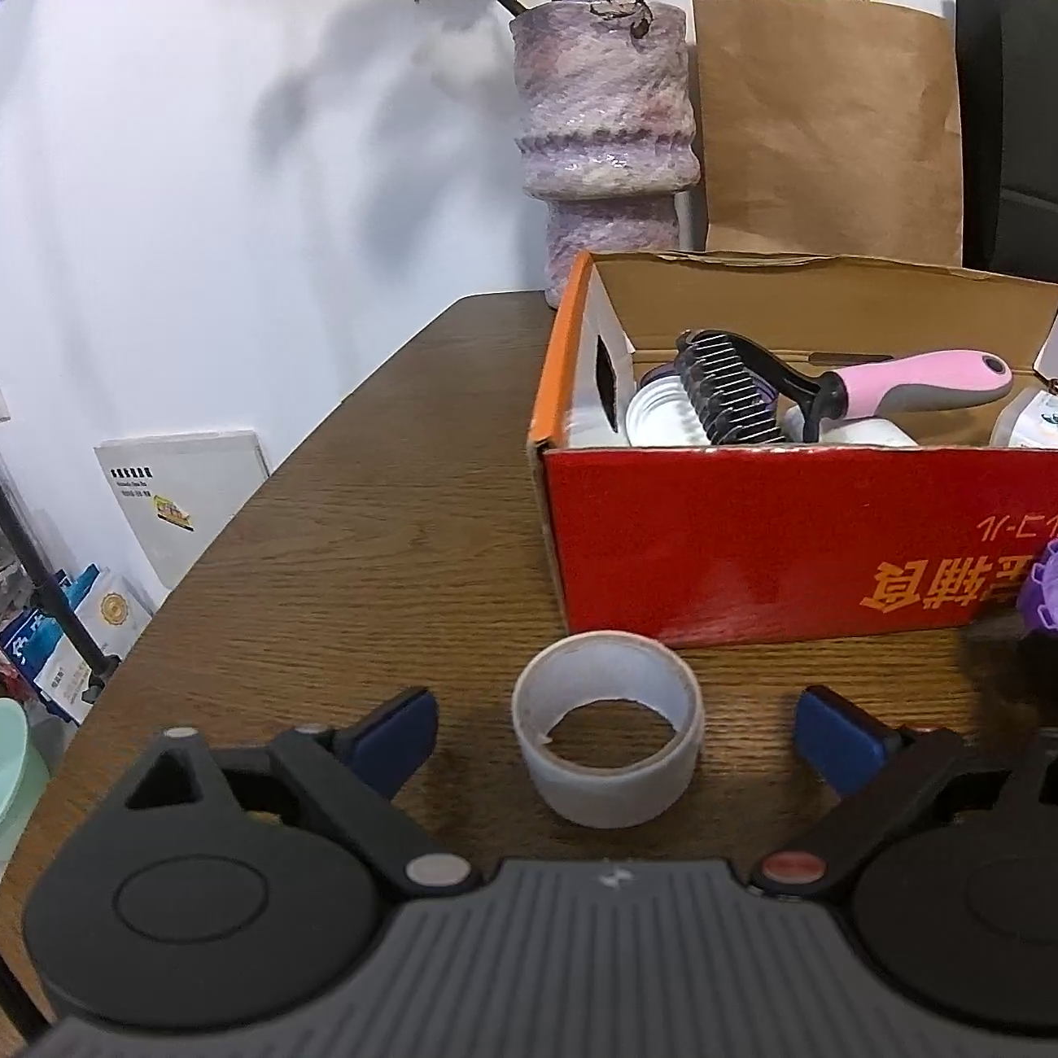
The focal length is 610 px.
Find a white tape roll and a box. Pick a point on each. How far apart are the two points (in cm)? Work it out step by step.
White tape roll: pixel (592, 666), depth ≈ 15.7 cm
Box: pixel (773, 541), depth ≈ 15.1 cm
Offset in the image plane ≈ 5.7 cm
Depth offset = 15.7 − 15.1 = 0.6 cm
Straight-line distance = √(offset in the image plane² + depth offset²) = √(5.7² + 0.6²) = 5.7 cm
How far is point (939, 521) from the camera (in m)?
0.146
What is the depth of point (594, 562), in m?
0.156
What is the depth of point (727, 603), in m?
0.166
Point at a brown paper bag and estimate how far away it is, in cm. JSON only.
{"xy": [832, 108], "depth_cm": 34.2}
